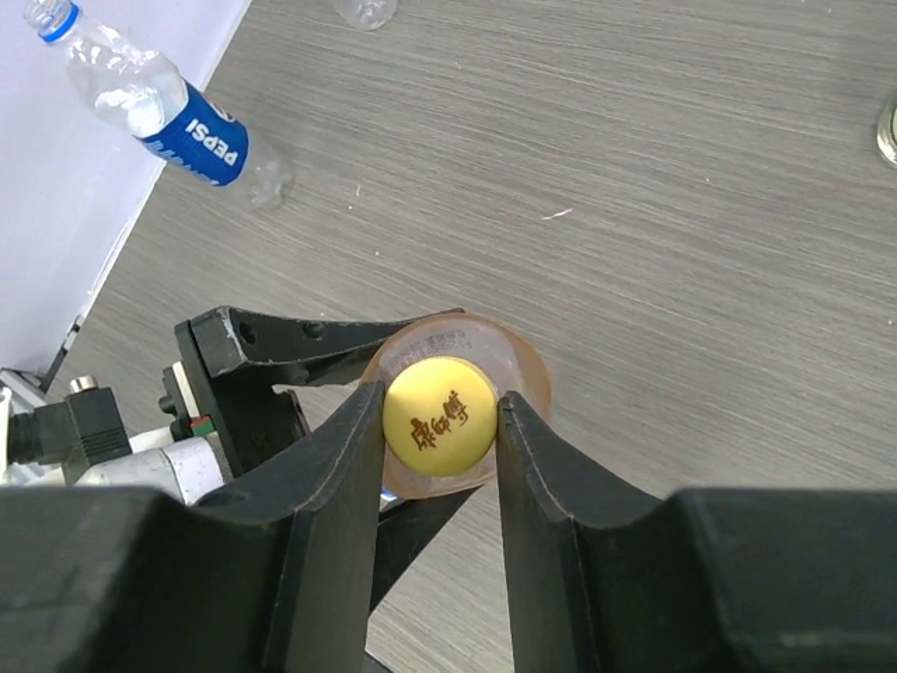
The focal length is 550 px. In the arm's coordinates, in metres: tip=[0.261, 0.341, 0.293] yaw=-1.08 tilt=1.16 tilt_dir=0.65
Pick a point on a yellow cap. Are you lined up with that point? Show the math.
Yellow cap: pixel (439, 411)
Going straight down, the gripper lands at: (440, 402)
Offset right in the picture ≈ 0.005 m
Offset up in the picture ≈ -0.005 m
Picture right, in the arm's axes = (cos(yaw), sin(yaw)) = (cos(-1.08), sin(-1.08)) = (0.471, -0.882)
Picture up, in the arm's axes = (-sin(yaw), cos(yaw)) = (0.882, 0.471)
Move = offset right · picture right + offset up · picture up = 0.005 · (0.471, -0.882) + (-0.005) · (0.882, 0.471) = (-0.002, -0.007) m
New position = tip + move = (0.261, 0.341) + (-0.002, -0.007) = (0.259, 0.334) m
Distance to move = √((-0.002)² + (-0.007)²) = 0.007 m
Lined up (within 0.02 m)? 0.007 < 0.02, so yes
